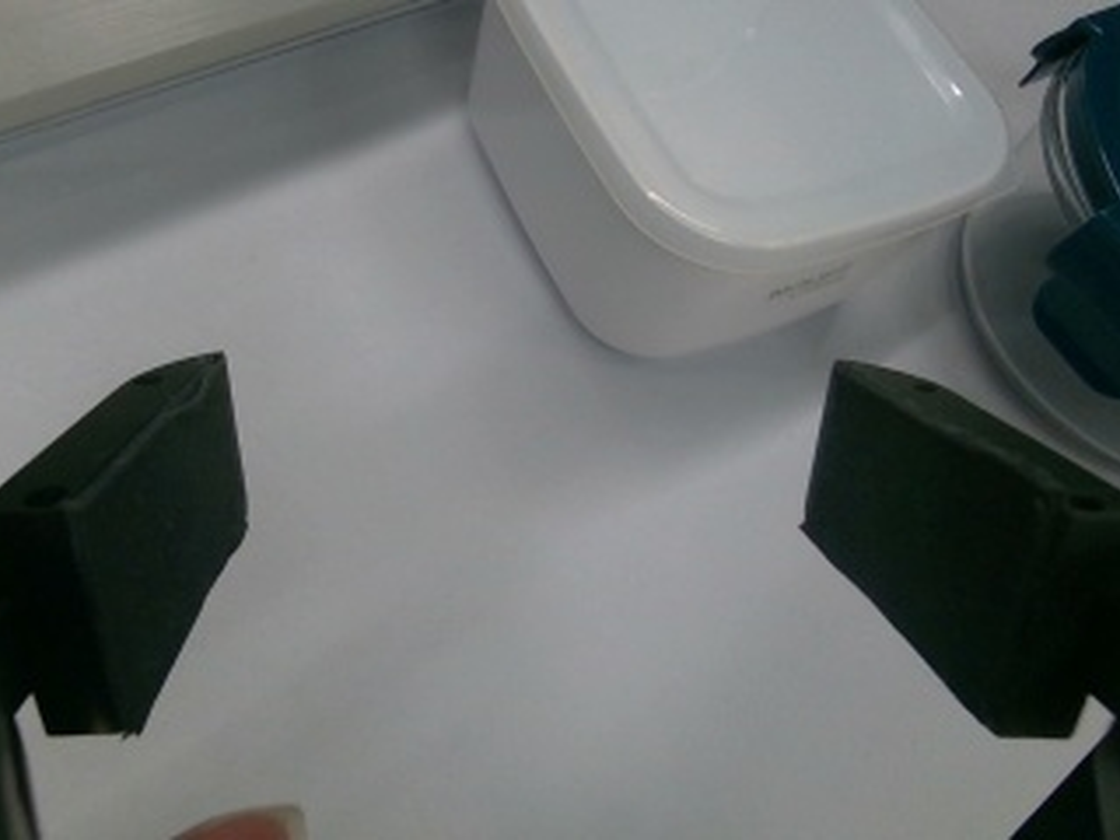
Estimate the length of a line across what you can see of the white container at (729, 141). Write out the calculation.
Physical size ≈ 12.7 cm
Edge pixels: (498, 178), (999, 178)
Size in pixels = 999 − 498 = 501 px
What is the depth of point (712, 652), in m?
0.188
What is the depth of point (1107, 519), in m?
0.069
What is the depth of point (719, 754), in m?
0.178
